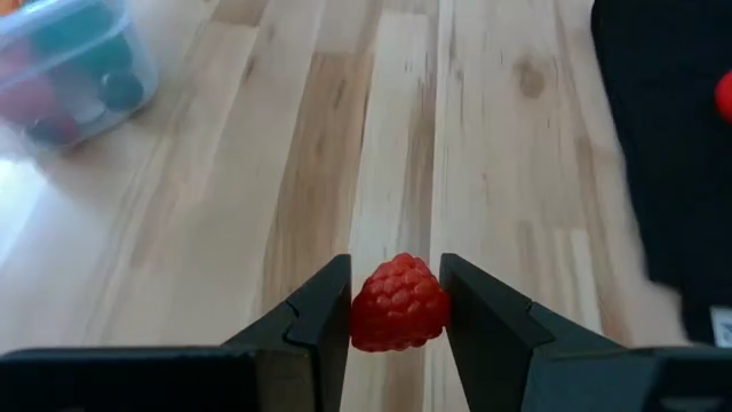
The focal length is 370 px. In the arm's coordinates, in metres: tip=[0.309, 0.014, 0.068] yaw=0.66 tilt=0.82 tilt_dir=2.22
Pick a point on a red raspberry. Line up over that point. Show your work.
Red raspberry: at (400, 308)
Where the gripper would land: (402, 274)
Error right in the image ~ -0.003 m
Error up in the image ~ -0.013 m
Image right, in the arm's axes = (cos(yaw), sin(yaw)) = (cos(0.66), sin(0.66)) = (0.790, 0.613)
Image up, in the arm's axes = (-sin(yaw), cos(yaw)) = (-0.613, 0.790)
Move = error right * image right + error up * image up = -0.003 * (0.790, 0.613) + (-0.013) * (-0.613, 0.790) = (0.006, -0.012) m
Goal = tip + move = (0.309, 0.014) + (0.006, -0.012) = (0.315, 0.002) m
Distance to move = sqrt(0.006**2 + (-0.012)**2) = 0.013 m
Lined up to begin with (within 0.02 m)? 0.013 < 0.02, so yes
